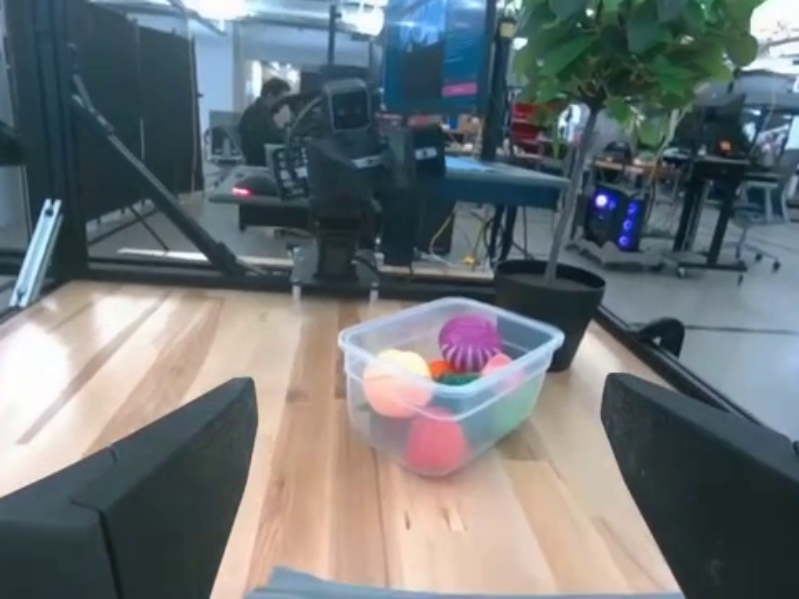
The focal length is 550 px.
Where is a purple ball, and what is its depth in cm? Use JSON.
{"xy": [468, 338], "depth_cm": 46.8}
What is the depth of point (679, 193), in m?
4.944
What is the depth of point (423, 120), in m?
0.578
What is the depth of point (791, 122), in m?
4.907
